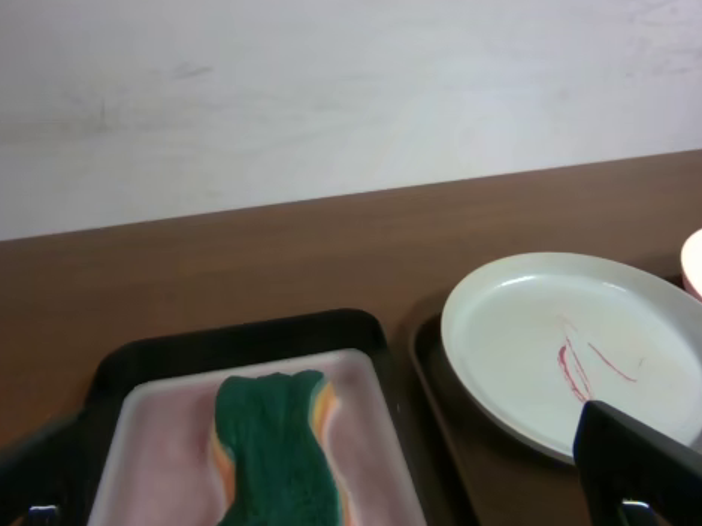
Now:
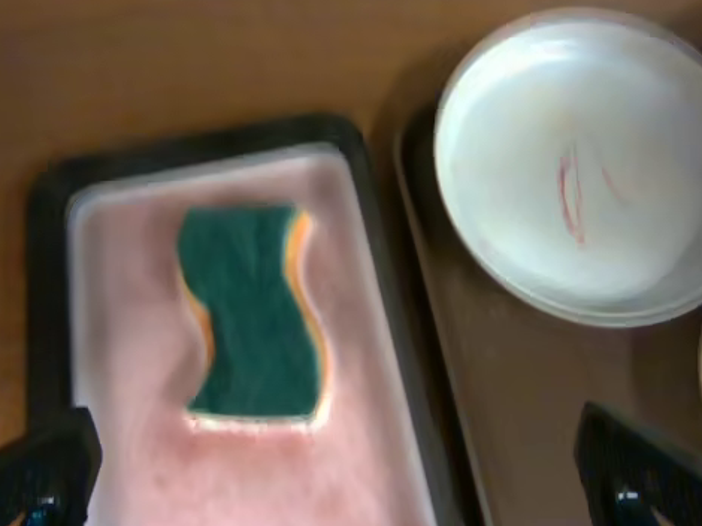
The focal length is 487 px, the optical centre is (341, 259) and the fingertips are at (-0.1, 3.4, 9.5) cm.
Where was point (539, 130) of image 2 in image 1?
[535, 326]
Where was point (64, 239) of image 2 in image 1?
[115, 416]
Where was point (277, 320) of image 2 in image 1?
[300, 469]
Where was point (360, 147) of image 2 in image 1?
[382, 349]
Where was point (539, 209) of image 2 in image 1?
[550, 386]
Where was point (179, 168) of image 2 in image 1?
[226, 363]
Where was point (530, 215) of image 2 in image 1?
[543, 391]
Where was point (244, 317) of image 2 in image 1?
[268, 460]
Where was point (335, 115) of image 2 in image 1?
[357, 310]
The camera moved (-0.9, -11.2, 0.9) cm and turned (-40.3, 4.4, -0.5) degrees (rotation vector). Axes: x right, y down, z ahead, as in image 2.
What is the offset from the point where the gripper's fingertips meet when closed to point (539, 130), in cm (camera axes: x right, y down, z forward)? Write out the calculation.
In image 1: (535, 326)
Lens distortion: small
Without the rotation = (535, 326) rotated by (40.3, -4.4, 0.5) degrees = (521, -45)
Disparity in y = -45 - 130 = -175 px
Pixels from centre = -45 - 259 = -304 px
Depth = (focal length * move down - pixels from centre * move ahead) / disparity = (487 * (-11.2) - (-304) * 0.9) / (-175) = (-5454.4 - (-273.6)) / (-175) = -5180.8 / (-175) = 29.6 cm
Right of the camera ≈ 12.2 cm
Down from the camera ≈ -7.9 cm
From the fingertips = (right, down, depth) - fingertips = (12.2, -7.9, 29.6) - (-0.1, 3.4, 9.5) = (12.3, -11.3, 20.1) cm
Would closing now pinch that exact spot? no
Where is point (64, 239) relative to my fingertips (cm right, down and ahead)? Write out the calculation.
In image 1: (115, 416)
Lens distortion: small
Without the rotation = (115, 416) rotated by (40.3, -4.4, 0.5) degrees = (59, 54)
Disparity in y = 54 - 239 = -185 px
Pixels from centre = 54 - 259 = -205 px
Depth = (focal length * move down - pixels from centre * move ahead) / disparity = (487 * (-11.2) - (-205) * 0.9) / (-185) = (-5454.4 - (-184.5)) / (-185) = -5269.9 / (-185) = 28.5 cm
Right of the camera = (x - centre x) * depth / focal length = (64 - 341) * 28.5 / 487 = -16.2 cm
Down from the camera = (y - centre y) * depth / focal length = (239 - 259) * 28.5 / 487 = -1.2 cm
From the fingertips = (right, down, depth) - fingertips = (-16.2, -1.2, 28.5) - (-0.1, 3.4, 9.5) = (-16.1, -4.6, 19.0) cm
Would closing now pinch that exact spot? no
